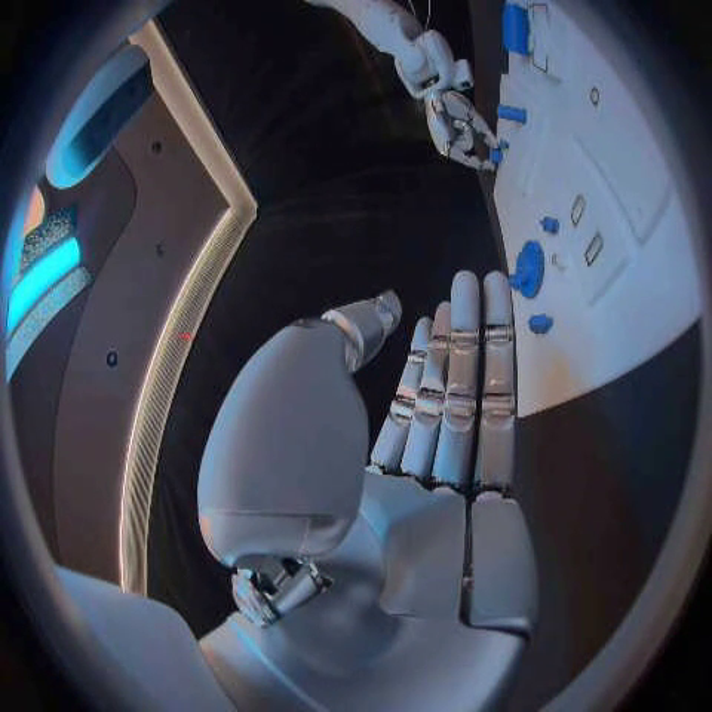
(1) Please give distance of pixel (x=196, y=340) from pixel (x=200, y=356). (Unit: millimetres)
Solution: Best guess: 106 millimetres.
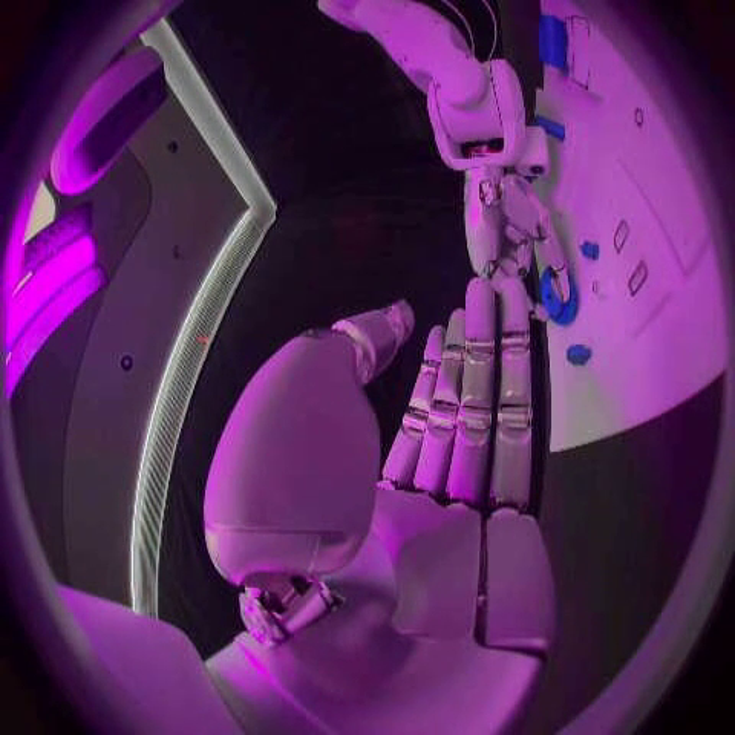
(2) Please give distance of pixel (x=219, y=284) from pixel (x=227, y=268). (Unit: millimetres)
Solution: Best guess: 94 millimetres.
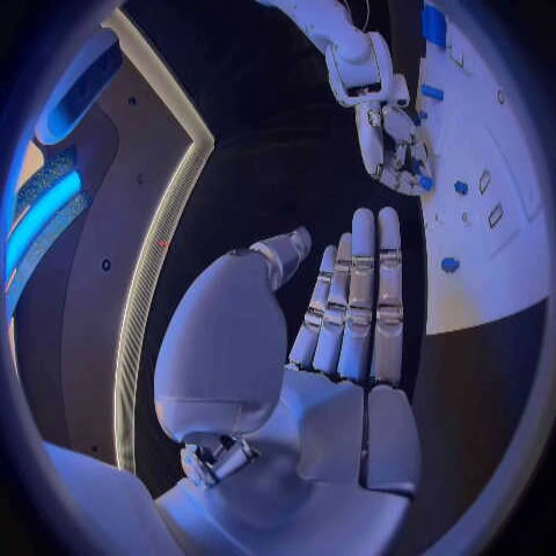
(3) Please give distance of pixel (x=144, y=299) from pixel (x=145, y=309). (Unit: millimetres)
Solution: Best guess: 45 millimetres.
